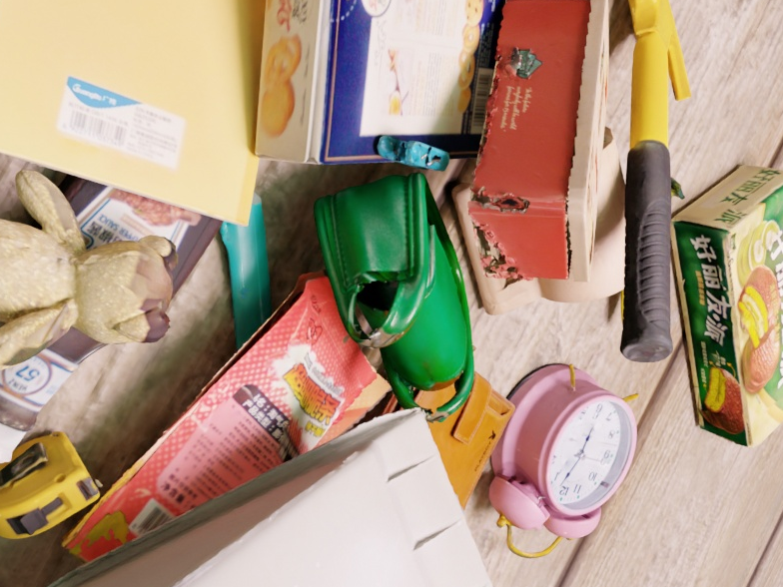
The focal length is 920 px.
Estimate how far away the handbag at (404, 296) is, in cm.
54.0
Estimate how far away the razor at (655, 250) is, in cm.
76.2
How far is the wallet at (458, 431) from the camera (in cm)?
65.7
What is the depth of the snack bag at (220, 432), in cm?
54.2
